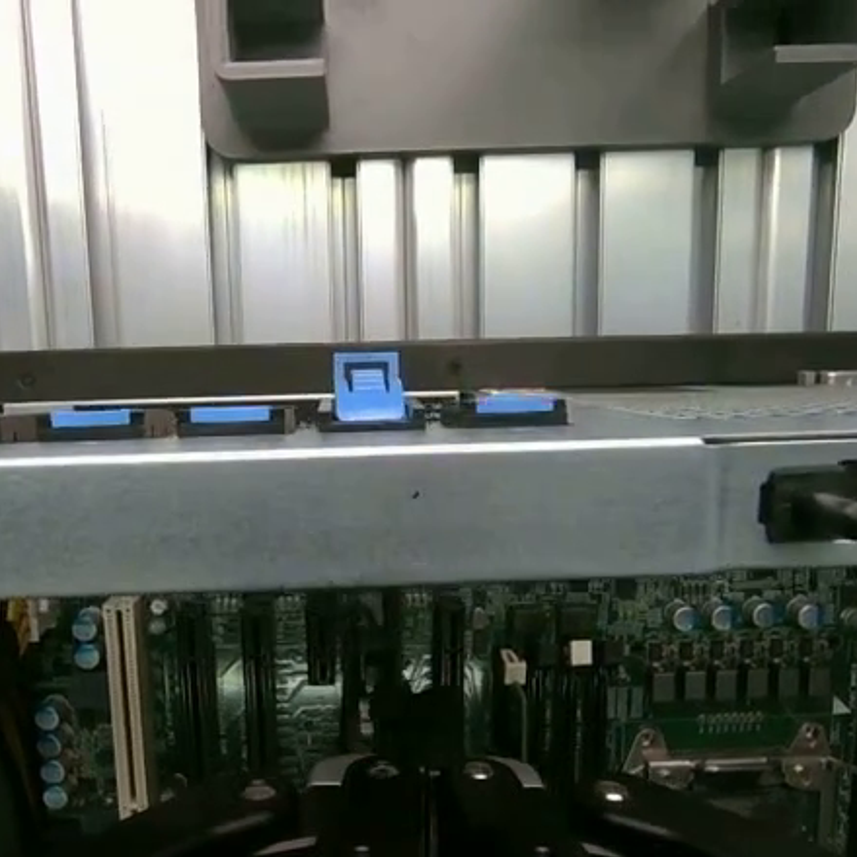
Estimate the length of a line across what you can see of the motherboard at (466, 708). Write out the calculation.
Physical span ≈ 27.5 cm
Edges: (34, 708), (856, 708)
Span in pixels = 856 − 34 = 822 px
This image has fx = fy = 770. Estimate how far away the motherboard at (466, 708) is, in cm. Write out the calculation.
Depth = focal length × physical span / span in pixels = 770 × 27.5 / 822 = 25.8 cm
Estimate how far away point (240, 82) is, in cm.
21.2
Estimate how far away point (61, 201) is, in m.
0.251
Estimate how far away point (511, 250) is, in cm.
25.5
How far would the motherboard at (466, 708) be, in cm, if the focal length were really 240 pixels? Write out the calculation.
Depth = focal length × physical span / span in pixels = 240 × 27.5 / 822 = 8.0 cm
